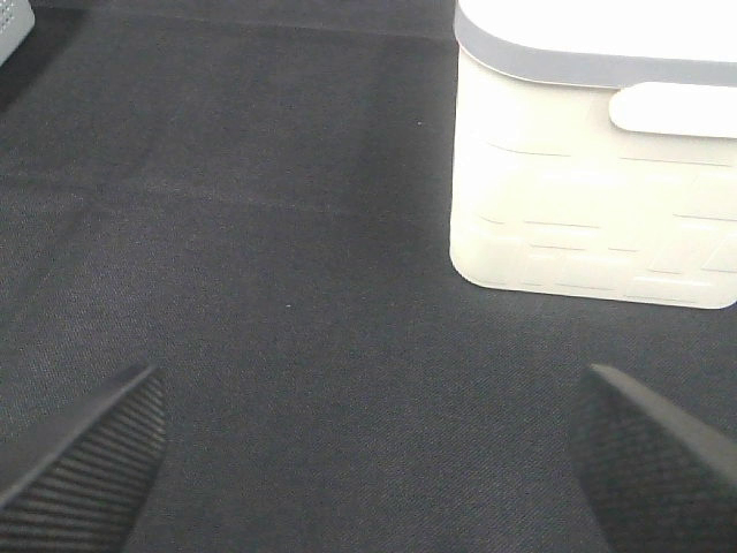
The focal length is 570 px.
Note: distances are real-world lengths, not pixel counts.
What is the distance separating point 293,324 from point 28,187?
0.899 feet

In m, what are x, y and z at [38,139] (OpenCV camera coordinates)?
(-0.305, -0.108, 0.538)

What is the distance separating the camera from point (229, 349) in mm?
401

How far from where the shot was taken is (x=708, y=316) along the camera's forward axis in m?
0.42

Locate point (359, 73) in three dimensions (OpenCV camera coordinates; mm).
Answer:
(-9, -194, 611)

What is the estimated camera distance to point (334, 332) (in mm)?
411

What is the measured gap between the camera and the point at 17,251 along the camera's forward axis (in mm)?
454

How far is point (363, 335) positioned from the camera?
16.10 inches

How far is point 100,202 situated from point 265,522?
11.89 inches

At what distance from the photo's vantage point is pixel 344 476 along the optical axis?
34.8 centimetres

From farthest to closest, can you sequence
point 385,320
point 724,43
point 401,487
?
1. point 385,320
2. point 401,487
3. point 724,43

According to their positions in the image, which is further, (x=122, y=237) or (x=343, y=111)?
(x=343, y=111)

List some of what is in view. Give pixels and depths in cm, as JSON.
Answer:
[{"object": "white storage bin", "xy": [587, 173], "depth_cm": 33.7}]

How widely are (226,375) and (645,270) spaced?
0.29 m

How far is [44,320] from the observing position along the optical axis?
1.360 feet

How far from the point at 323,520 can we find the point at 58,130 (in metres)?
0.43

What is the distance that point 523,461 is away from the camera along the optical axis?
13.97 inches
